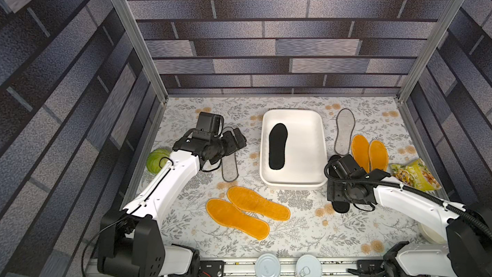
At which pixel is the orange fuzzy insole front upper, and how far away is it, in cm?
(243, 199), 90.1 cm
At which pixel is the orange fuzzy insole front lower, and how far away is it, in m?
(222, 212), 0.872 m
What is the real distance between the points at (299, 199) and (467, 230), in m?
0.545
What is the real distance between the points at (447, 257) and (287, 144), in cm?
65.2
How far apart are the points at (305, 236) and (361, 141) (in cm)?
46.2
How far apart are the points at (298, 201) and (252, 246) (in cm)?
21.8
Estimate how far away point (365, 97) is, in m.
1.243
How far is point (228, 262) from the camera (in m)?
0.792
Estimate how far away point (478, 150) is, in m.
0.819
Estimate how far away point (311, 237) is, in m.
0.827
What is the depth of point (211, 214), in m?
0.869
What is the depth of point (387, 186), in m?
0.596
